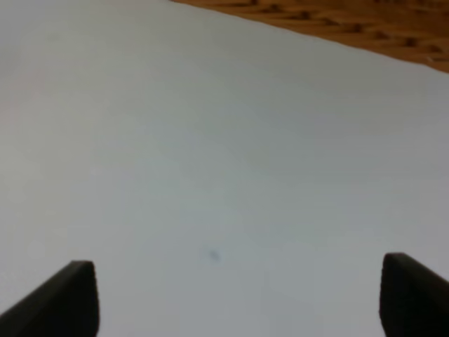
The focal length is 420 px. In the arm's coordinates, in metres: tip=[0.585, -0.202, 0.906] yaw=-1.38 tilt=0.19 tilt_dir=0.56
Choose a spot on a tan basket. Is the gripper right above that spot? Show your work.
Tan basket: at (403, 29)
Spot straight below the gripper: (247, 163)
Gap right in the picture ≈ 0.083 m
Gap up in the picture ≈ 0.081 m
Picture right, in the arm's axes = (cos(yaw), sin(yaw)) = (cos(-1.38), sin(-1.38)) = (0.190, -0.982)
Picture up, in the arm's axes = (-sin(yaw), cos(yaw)) = (0.982, 0.190)
Move = gap right × picture right + gap up × picture up = 0.083 × (0.190, -0.982) + 0.081 × (0.982, 0.190) = (0.095, -0.066) m
New position = tip + move = (0.585, -0.202) + (0.095, -0.066) = (0.680, -0.268) m
Distance to move = √(0.095² + (-0.066)²) = 0.116 m
Lined up (within 0.02 m)? 0.116 ≥ 0.02, so no
